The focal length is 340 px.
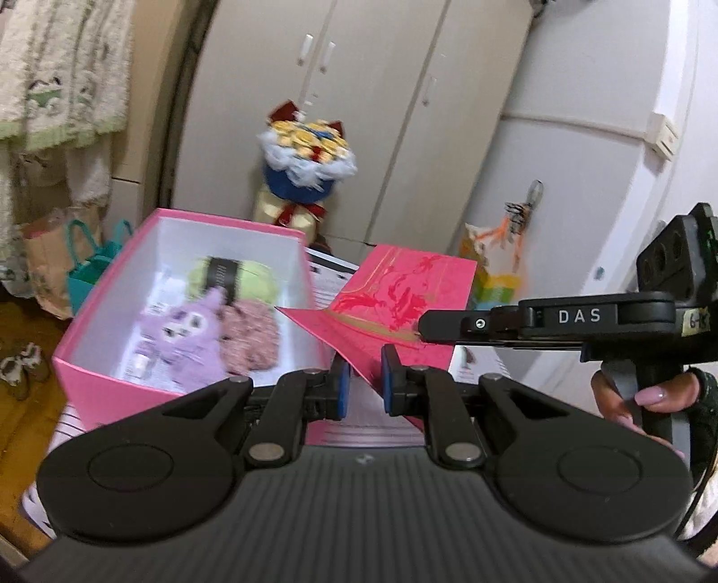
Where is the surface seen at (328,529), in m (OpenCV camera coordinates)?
(-0.005, 0.040, 0.041)

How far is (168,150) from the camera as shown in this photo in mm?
999

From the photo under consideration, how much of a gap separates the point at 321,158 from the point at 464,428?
31.65 inches

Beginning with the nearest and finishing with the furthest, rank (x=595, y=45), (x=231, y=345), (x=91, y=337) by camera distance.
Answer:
1. (x=91, y=337)
2. (x=231, y=345)
3. (x=595, y=45)

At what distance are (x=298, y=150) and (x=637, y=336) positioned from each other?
0.786m

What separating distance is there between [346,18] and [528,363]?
3.782 feet

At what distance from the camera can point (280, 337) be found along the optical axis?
40.9cm

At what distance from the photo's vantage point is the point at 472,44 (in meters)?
0.925

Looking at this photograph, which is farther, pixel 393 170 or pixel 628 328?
pixel 393 170

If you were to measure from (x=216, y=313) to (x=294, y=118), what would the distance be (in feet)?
2.174

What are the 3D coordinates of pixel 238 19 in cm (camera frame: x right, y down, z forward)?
(-37.4, -77.7, 74.0)

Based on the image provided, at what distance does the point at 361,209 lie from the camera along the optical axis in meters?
1.164

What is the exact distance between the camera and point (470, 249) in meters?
0.976

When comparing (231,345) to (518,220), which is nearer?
(231,345)

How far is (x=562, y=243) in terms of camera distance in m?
0.772

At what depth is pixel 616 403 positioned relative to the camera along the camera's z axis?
0.408 ft

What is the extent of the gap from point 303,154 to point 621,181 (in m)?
0.778

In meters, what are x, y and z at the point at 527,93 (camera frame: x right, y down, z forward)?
(0.612, -0.679, 1.001)

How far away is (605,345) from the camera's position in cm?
13.1

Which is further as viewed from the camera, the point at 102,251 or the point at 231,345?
the point at 102,251

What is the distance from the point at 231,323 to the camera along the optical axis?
1.152 ft

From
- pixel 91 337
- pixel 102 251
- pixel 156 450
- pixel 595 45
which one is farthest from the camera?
pixel 102 251

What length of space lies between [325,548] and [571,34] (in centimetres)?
133.6
